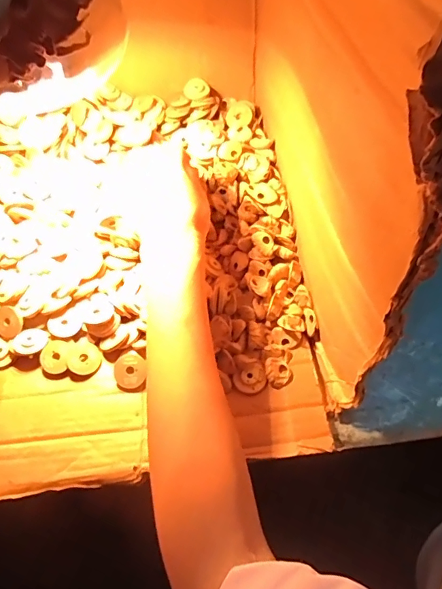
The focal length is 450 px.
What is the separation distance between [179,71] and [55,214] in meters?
0.201

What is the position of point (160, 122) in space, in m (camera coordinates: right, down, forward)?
(-0.065, -0.187, 0.489)

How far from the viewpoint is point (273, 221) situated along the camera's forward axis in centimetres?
41.9

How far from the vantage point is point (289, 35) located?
33.3cm

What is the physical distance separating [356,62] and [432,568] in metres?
0.438

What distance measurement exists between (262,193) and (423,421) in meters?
0.235

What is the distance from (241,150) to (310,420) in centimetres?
26.0

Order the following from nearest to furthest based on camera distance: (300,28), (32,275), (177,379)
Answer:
(177,379) → (300,28) → (32,275)

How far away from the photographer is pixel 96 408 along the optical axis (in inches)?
14.16

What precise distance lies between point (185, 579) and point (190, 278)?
0.581 feet

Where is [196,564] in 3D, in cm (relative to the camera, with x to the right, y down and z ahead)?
(-1.2, 13.4, 22.3)

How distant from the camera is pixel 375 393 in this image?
36.3 centimetres

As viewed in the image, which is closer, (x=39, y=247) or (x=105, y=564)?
(x=39, y=247)

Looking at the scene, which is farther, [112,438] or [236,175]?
[236,175]

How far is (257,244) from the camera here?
404mm

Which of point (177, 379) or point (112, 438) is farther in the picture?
point (112, 438)

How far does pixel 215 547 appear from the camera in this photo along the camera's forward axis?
22.3 centimetres

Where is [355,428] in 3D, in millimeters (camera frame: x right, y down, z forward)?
(104, 104, 349)

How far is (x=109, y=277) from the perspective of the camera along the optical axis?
1.359ft

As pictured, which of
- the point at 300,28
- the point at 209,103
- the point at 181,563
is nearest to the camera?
the point at 181,563

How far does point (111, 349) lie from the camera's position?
37.8 centimetres

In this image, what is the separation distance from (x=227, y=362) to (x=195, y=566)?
161 millimetres

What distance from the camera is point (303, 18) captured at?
0.291 meters
